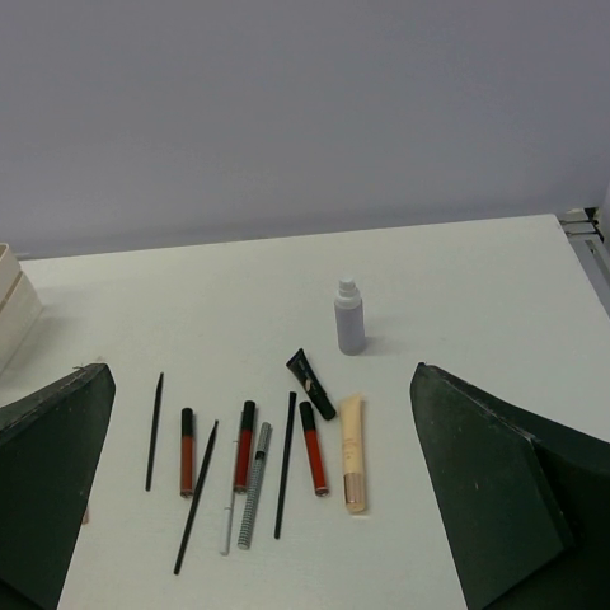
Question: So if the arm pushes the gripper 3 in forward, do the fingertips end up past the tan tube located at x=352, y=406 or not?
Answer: No

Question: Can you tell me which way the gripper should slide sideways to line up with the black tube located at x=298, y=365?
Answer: Right

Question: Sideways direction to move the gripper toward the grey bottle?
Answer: Right

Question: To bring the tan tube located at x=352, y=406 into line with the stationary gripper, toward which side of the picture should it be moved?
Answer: Left

